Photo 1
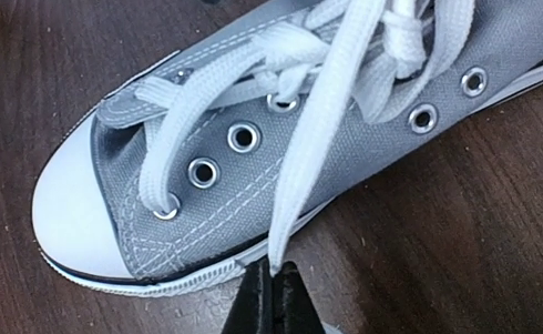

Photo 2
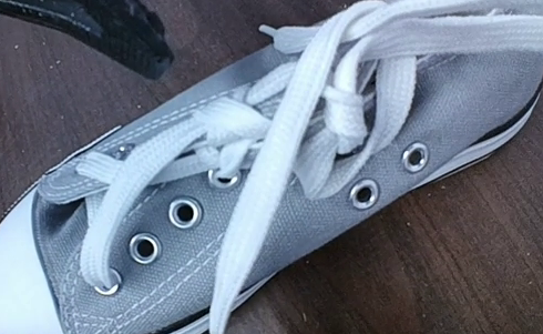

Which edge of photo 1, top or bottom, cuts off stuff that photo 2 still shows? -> top
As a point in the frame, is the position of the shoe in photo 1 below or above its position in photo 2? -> above
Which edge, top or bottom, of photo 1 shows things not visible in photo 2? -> bottom
